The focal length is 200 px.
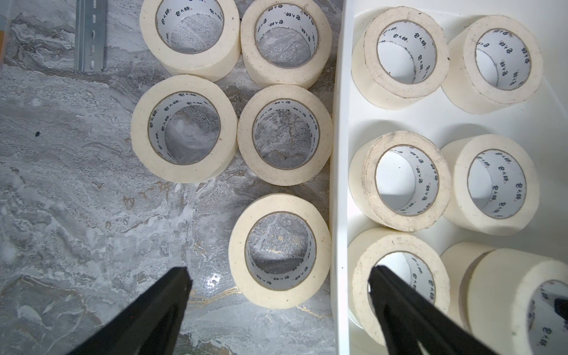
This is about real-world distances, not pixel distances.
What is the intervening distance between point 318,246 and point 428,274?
134 millimetres

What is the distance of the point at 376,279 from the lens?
0.089m

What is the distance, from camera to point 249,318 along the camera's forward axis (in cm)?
24.4

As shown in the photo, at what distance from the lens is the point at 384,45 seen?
288 millimetres

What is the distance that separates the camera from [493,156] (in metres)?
0.262

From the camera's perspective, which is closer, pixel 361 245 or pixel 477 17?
pixel 361 245

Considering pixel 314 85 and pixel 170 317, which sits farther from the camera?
pixel 314 85

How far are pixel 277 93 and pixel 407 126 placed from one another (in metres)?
0.190

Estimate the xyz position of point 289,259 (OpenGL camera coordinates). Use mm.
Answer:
(12, -111, -254)

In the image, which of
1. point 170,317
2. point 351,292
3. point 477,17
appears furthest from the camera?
point 477,17

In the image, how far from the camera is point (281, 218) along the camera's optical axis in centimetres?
25.9

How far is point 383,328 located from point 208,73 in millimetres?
271

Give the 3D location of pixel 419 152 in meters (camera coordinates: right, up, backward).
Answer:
(0.171, 0.017, -0.242)

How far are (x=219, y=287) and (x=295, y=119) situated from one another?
0.224 m

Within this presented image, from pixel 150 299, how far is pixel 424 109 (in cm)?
35.2

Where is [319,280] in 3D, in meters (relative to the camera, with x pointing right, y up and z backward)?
(0.044, -0.117, -0.219)

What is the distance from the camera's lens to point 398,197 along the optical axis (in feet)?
0.883

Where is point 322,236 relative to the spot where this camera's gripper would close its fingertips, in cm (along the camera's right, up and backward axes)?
(4.9, -2.3, -12.9)

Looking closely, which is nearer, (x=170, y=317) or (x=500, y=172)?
(x=170, y=317)

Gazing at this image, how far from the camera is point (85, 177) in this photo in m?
0.244

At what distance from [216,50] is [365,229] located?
0.280m

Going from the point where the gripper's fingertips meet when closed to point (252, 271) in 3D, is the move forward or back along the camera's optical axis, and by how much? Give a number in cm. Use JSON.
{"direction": "forward", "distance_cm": 12.8}

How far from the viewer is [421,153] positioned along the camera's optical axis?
9.57 inches

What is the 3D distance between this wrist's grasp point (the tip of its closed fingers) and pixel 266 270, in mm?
172

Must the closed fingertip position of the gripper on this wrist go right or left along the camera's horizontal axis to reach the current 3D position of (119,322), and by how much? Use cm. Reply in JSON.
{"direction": "left", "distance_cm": 4.8}

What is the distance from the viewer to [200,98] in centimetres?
23.9

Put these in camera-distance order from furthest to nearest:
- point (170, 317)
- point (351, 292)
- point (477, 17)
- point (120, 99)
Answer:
point (477, 17) > point (120, 99) > point (351, 292) > point (170, 317)
